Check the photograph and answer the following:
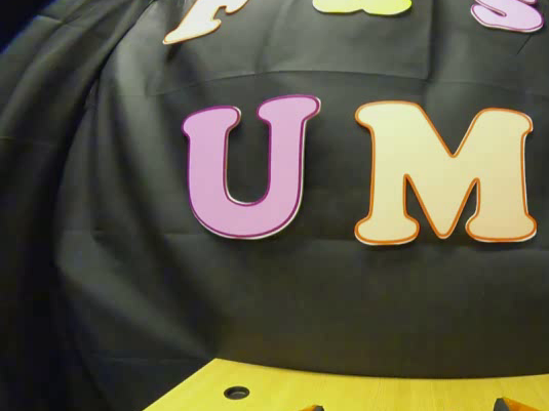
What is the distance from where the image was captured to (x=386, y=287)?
557 millimetres

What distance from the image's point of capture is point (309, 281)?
59.5 centimetres

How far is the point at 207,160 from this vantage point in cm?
65.1

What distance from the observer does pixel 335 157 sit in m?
0.59

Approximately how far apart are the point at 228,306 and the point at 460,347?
0.48 m

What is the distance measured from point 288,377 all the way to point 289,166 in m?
0.47

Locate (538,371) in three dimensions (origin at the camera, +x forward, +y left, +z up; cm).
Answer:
(42.8, -52.0, -39.0)

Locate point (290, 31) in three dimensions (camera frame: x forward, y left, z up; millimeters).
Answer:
(673, 12, 457)

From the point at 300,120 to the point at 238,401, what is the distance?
1.953 ft

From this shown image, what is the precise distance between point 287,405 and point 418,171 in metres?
0.54

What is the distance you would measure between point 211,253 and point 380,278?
33.6 centimetres

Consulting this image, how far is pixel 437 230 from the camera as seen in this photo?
52.7 cm

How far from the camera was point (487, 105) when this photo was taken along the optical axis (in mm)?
519

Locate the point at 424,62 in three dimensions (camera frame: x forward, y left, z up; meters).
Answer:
(0.573, -0.265, 0.351)

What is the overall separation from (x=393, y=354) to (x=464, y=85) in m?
0.64

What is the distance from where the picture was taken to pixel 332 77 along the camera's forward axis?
2.017ft

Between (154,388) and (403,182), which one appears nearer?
(403,182)

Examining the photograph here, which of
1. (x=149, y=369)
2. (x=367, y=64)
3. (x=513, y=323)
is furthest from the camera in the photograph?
(x=149, y=369)

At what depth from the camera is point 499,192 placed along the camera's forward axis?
495 millimetres

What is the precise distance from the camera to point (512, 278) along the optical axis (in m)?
0.47

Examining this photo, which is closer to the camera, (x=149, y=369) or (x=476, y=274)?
(x=476, y=274)

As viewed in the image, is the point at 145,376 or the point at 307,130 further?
the point at 145,376

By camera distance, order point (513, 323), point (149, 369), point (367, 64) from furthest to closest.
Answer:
point (149, 369) > point (367, 64) > point (513, 323)
